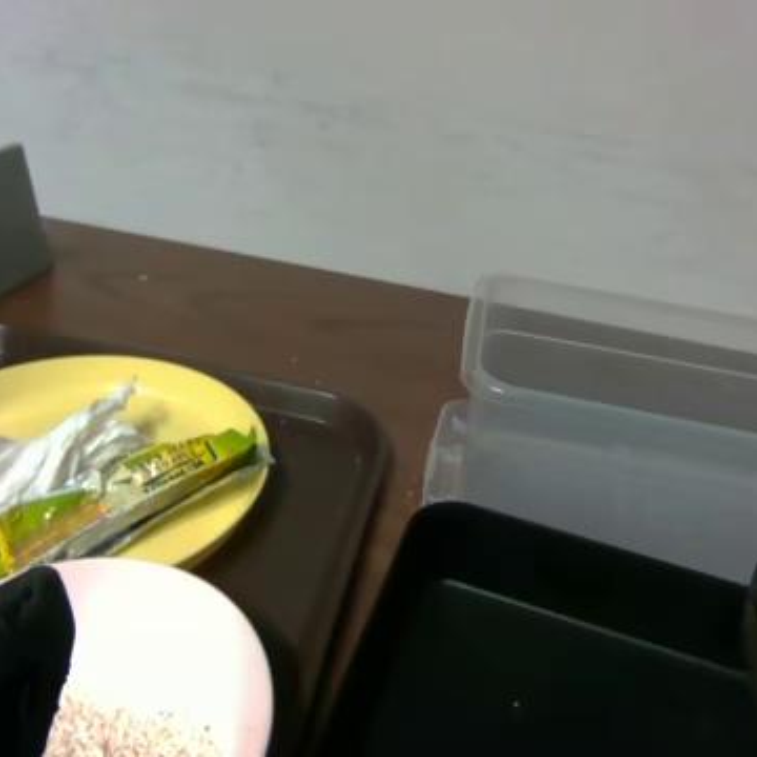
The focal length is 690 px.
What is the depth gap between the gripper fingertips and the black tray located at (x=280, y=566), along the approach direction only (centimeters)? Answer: Roughly 17.8 cm.
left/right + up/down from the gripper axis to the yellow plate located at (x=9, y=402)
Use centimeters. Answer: Aligning the claw with the yellow plate located at (x=9, y=402) in the gripper frame takes 21.2 cm left and 9.7 cm down.
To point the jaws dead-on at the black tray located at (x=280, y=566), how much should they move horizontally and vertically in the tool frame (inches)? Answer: To center the black tray located at (x=280, y=566) on the tool axis, the gripper moves 2.1 in left and 5.5 in down.
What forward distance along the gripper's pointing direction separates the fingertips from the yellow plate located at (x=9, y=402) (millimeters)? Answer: Approx. 259 mm.
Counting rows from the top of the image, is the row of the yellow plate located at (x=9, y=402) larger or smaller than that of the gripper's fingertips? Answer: The row number is smaller for the yellow plate located at (x=9, y=402).
